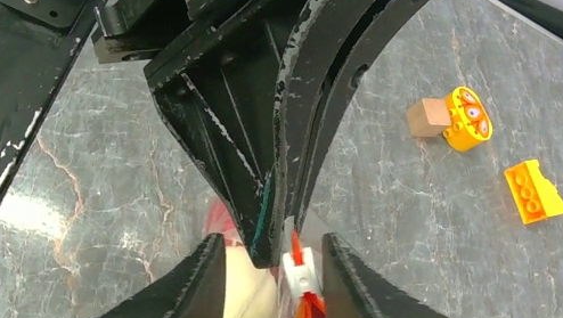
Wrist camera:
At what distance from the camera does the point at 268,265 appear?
18.6 cm

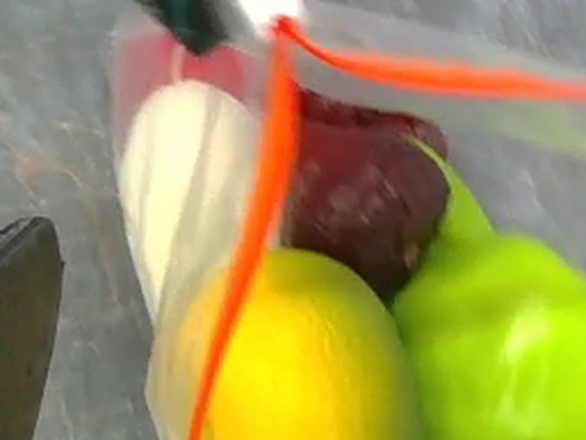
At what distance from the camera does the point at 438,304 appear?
27.3 cm

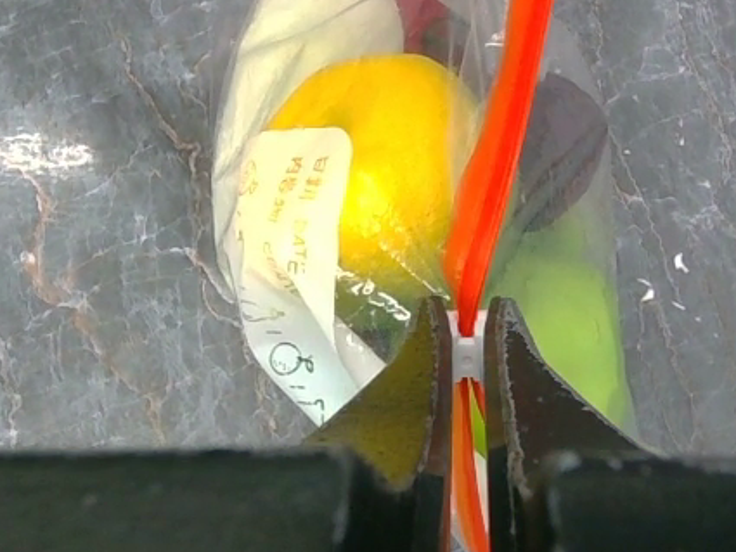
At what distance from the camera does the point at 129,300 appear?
34.7 cm

